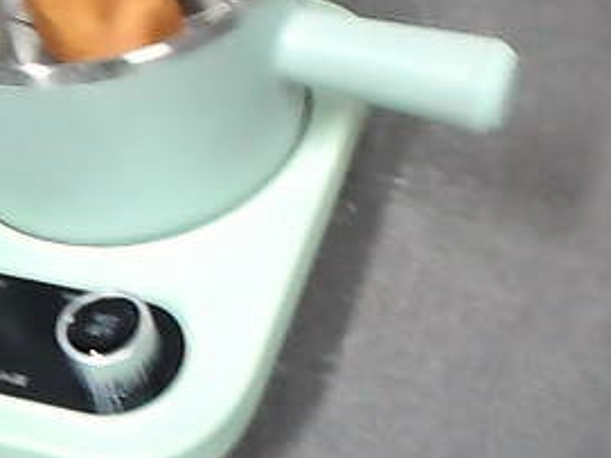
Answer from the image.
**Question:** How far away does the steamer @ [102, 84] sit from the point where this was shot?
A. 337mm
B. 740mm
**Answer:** A.

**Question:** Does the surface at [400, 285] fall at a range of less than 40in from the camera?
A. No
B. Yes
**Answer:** B.

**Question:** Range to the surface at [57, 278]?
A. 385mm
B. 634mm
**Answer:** A.

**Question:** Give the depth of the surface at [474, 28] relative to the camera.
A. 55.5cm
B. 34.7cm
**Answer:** A.

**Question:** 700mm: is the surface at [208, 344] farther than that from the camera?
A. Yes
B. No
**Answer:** B.

